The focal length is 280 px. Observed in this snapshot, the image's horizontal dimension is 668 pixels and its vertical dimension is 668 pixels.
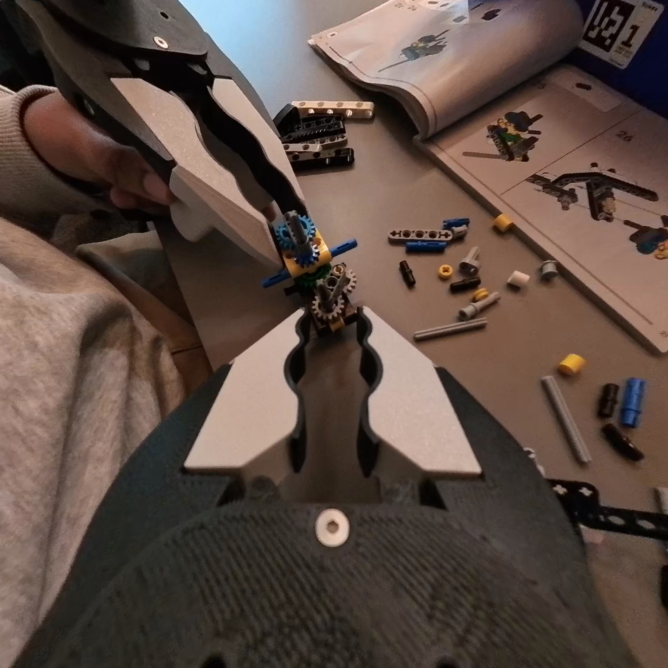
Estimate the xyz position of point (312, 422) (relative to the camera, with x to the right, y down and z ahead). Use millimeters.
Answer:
(-11, 47, 150)

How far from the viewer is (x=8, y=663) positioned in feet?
0.284

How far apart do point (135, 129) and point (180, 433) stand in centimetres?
12.5

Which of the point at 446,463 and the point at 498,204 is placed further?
the point at 498,204

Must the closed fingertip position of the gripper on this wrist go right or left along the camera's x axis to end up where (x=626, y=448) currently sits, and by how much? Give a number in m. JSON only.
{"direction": "right", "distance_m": 0.128}

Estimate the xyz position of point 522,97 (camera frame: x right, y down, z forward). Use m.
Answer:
(0.136, -0.171, 0.202)

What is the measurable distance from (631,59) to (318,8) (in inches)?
11.23

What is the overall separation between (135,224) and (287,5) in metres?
0.983

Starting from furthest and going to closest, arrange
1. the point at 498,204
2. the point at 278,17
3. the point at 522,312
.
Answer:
1. the point at 278,17
2. the point at 498,204
3. the point at 522,312

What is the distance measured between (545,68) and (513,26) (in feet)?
0.141

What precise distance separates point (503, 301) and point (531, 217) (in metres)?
0.058

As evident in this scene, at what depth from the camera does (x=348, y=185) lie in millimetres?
204

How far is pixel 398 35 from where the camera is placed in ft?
0.807

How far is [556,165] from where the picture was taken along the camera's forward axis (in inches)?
7.05

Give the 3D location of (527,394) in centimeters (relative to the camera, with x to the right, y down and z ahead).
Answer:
(9.7, 3.0, 14.0)

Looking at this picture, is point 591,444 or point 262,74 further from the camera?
point 262,74

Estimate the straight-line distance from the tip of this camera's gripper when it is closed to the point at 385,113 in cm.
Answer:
18.0

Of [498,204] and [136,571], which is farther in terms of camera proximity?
[498,204]

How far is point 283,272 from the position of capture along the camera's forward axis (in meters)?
0.158

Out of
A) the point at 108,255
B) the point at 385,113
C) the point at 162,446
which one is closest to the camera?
the point at 162,446

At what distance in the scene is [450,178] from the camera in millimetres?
193

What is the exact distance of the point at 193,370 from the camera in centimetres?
18.1

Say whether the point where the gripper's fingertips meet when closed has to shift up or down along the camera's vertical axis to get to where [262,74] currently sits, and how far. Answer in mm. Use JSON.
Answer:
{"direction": "up", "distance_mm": 230}

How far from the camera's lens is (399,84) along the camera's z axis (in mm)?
193

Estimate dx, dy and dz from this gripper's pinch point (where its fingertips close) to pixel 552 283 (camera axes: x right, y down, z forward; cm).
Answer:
(12.3, -1.4, 0.5)

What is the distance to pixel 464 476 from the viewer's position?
6.3 cm

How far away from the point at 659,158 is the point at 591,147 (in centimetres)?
3.6
